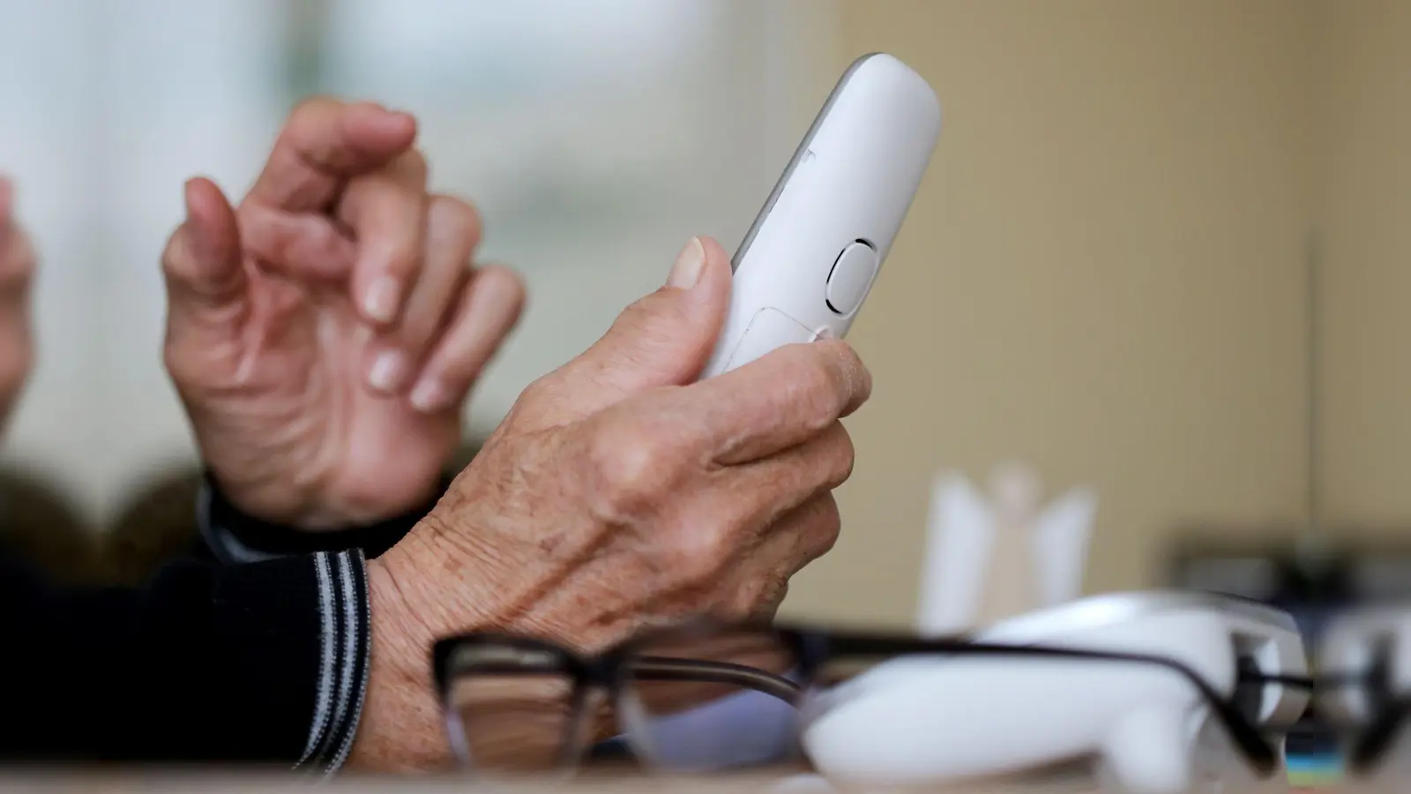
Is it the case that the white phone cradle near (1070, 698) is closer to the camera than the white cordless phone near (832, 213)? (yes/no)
Yes
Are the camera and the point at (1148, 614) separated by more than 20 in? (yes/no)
No
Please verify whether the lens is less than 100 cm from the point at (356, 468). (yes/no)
Yes
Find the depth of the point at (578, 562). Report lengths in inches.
16.1 in from the camera.
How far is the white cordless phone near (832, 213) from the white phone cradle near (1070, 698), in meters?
Just about 0.163 m.
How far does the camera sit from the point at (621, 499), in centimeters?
It's 39.5 cm away.
